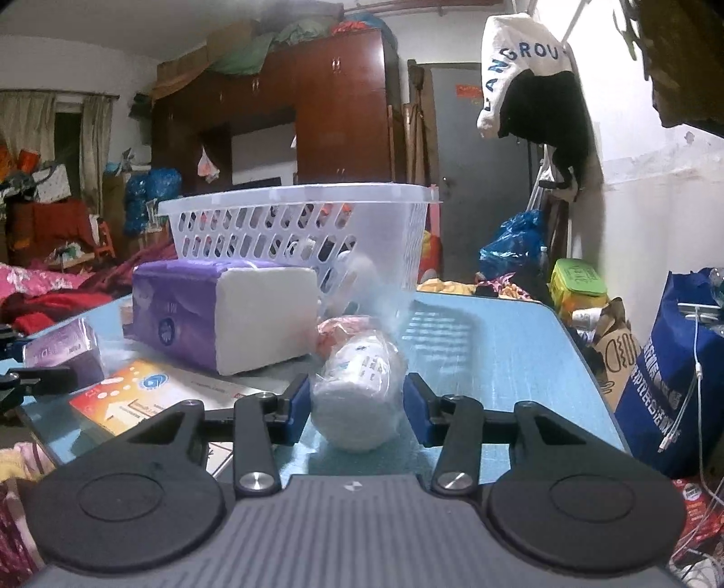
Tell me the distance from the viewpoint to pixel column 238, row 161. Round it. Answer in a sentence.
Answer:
The distance from the camera to pixel column 238, row 161 is 10 feet.
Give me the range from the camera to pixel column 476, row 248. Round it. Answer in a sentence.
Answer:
The distance between the lens and pixel column 476, row 248 is 8 feet.
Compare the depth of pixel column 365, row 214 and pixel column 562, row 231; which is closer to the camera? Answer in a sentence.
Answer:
From the camera's viewpoint, the closer of pixel column 365, row 214 and pixel column 562, row 231 is pixel column 365, row 214.
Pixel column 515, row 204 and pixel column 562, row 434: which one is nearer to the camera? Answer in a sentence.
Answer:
Between pixel column 515, row 204 and pixel column 562, row 434, the one closer to the camera is pixel column 562, row 434.
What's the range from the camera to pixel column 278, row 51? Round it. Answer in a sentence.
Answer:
The distance between the lens and pixel column 278, row 51 is 7 feet.
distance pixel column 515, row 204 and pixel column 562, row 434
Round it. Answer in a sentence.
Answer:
The distance of pixel column 515, row 204 from pixel column 562, row 434 is about 9 feet.
